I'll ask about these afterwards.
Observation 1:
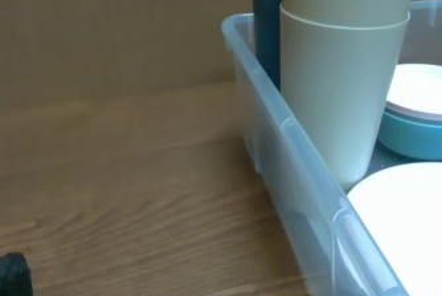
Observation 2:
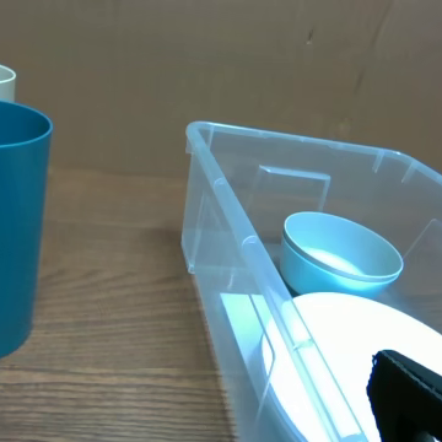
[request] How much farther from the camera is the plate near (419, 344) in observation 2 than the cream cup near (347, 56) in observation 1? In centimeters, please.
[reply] 5.6 cm
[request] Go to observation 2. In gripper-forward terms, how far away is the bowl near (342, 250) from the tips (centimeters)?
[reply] 32.6 cm
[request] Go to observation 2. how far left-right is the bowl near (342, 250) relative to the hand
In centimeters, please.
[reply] right 18.8 cm
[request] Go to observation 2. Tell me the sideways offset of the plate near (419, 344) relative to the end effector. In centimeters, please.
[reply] right 20.6 cm
